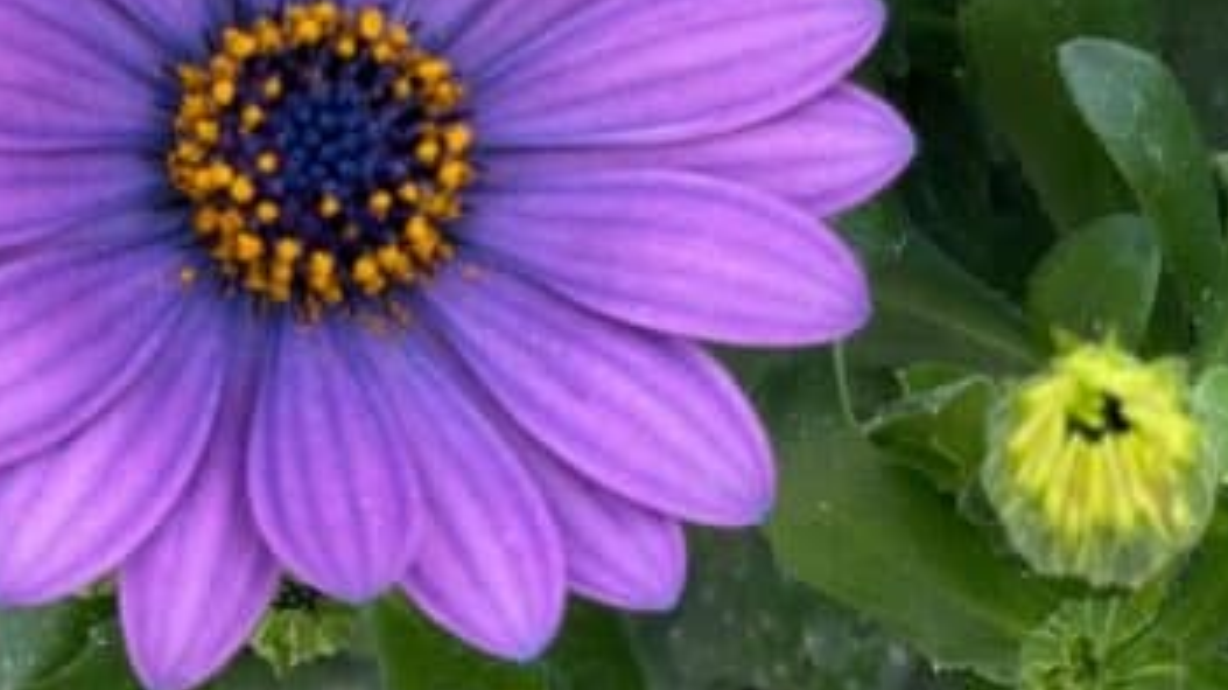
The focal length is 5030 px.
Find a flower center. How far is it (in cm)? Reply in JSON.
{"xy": [320, 155], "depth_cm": 33.7}
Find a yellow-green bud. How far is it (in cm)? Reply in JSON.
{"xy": [1100, 467], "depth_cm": 32.0}
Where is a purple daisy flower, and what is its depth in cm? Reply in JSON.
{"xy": [320, 124], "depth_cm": 34.1}
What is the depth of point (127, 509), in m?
0.311
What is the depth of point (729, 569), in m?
0.418
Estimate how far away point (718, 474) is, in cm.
31.0
